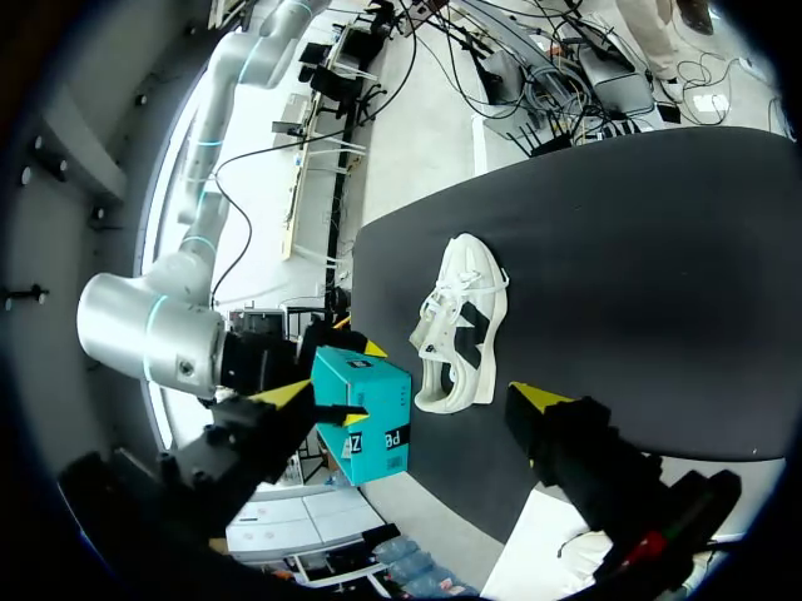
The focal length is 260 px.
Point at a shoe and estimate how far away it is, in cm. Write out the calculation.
Pixel: (458, 326)
Edge pixels: (418, 318), (496, 330)
Span in the image = √((496 - 418)² + (330 - 318)²) = 79 px
True span ≈ 12.2 cm
Distance from the camera = focal length · true span / span in the image = 260 · 12.2 / 79 = 40.2 cm
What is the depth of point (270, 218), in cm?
289.7
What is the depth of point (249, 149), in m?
2.65
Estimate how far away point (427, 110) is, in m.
1.84
